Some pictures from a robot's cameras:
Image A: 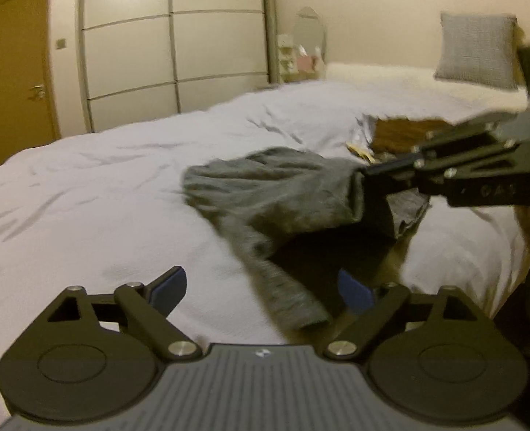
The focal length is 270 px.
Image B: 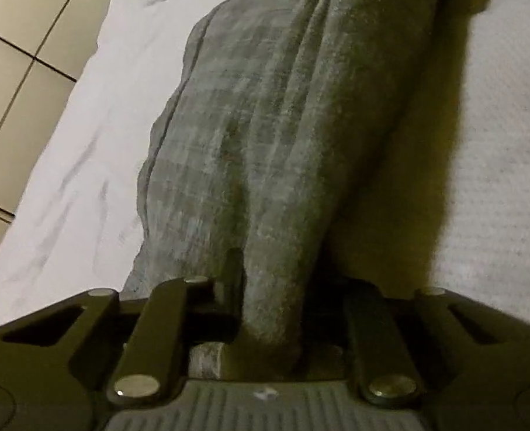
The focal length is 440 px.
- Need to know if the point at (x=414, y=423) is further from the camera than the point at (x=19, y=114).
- No.
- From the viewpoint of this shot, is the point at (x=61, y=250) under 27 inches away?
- Yes.
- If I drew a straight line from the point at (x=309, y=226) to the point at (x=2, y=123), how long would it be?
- 82.3 inches
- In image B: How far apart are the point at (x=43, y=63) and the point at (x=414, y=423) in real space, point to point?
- Estimated: 85.8 inches.
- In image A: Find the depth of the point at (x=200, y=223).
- I'd estimate 11.7 inches.
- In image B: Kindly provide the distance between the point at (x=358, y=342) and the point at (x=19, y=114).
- About 83.6 inches apart.
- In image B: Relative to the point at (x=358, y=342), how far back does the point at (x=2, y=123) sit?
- By about 65.2 inches.
